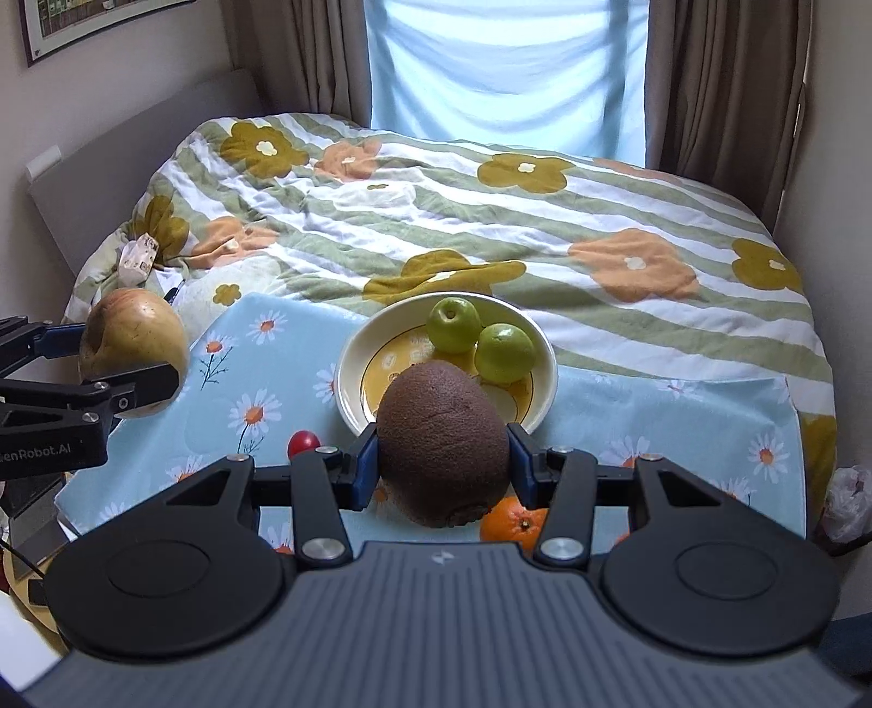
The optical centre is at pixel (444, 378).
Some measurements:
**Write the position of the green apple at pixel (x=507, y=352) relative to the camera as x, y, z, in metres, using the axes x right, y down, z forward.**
0.057, 0.014, 0.347

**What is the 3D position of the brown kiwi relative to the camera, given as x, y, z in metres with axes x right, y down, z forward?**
0.001, 0.030, 0.113

